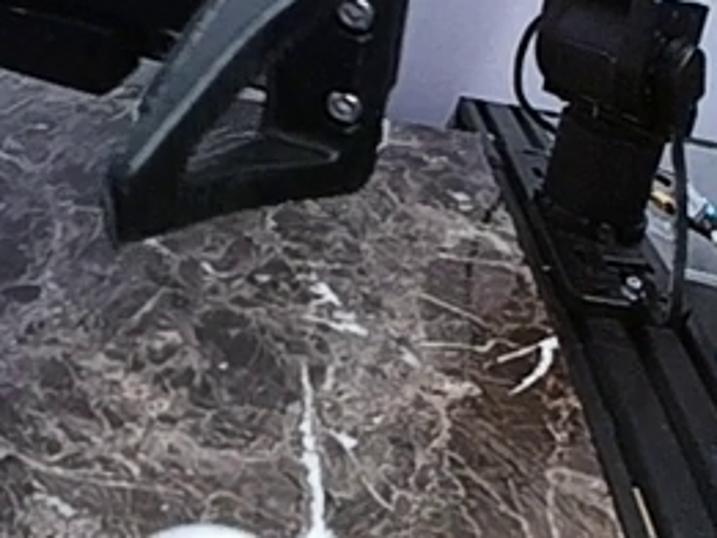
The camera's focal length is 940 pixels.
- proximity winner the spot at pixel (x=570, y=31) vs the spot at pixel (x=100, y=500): the spot at pixel (x=100, y=500)
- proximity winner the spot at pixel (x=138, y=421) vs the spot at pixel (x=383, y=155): the spot at pixel (x=138, y=421)
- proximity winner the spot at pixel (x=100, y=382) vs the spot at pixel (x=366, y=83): the spot at pixel (x=366, y=83)
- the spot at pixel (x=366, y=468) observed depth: 13.0 inches
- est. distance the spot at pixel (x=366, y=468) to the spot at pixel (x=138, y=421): 3.3 inches
